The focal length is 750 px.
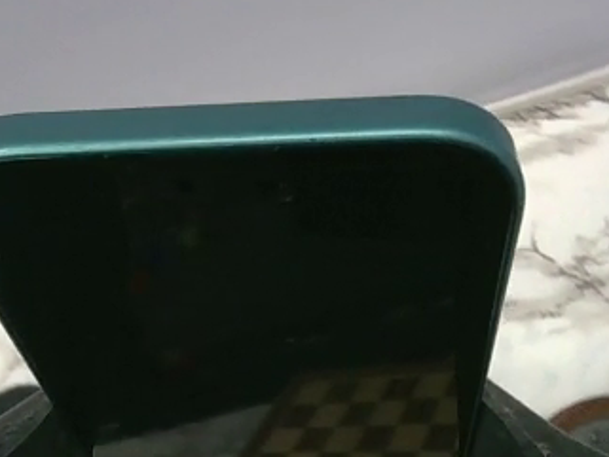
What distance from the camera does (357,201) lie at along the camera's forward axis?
88mm

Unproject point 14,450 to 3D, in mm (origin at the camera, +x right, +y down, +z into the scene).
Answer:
(-43, 33, 107)

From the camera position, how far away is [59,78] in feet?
1.379

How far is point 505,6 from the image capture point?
40.7 centimetres

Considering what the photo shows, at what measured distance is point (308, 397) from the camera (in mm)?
119

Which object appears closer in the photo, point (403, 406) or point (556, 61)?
point (403, 406)

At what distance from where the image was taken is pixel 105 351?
0.365 feet

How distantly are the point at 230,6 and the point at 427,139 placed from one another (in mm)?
322

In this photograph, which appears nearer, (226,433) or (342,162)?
(342,162)

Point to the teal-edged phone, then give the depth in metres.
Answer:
[238, 237], 0.093 metres

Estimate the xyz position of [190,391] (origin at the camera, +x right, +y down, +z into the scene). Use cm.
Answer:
(-1.8, 2.7, 11.9)

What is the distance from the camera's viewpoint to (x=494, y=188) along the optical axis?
0.086m

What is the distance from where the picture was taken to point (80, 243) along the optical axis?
0.094m

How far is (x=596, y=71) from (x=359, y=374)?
398mm

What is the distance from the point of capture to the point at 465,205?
0.288ft

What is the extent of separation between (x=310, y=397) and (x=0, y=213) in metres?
0.056

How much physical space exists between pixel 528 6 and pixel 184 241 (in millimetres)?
363
